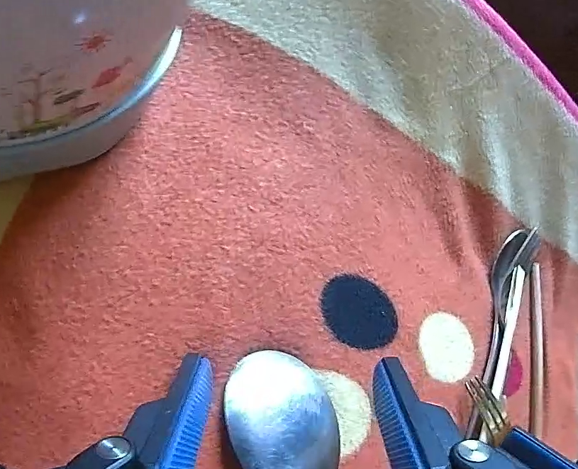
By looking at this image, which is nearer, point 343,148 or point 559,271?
point 343,148

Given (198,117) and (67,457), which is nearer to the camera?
(67,457)

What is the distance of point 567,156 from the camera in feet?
0.767

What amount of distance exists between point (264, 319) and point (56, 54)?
9.8 cm

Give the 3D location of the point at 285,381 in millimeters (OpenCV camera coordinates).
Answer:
(-1, 45, 128)

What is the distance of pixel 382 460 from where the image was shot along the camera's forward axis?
0.144 meters

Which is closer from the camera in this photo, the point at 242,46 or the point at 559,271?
the point at 242,46

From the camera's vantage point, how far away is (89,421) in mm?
100

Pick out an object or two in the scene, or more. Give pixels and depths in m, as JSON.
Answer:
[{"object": "steel spoon", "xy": [286, 433], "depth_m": 0.119}]

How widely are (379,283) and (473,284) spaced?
0.065 metres

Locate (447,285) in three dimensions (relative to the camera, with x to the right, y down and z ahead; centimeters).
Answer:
(7.2, 2.2, 19.0)

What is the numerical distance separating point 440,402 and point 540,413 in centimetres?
9.0

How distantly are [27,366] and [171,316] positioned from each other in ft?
0.147

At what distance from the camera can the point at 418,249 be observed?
0.186 metres

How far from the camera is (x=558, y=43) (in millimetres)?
755

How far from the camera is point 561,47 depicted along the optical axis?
0.757 metres

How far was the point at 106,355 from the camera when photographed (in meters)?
0.109

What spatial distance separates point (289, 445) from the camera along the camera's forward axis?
117mm
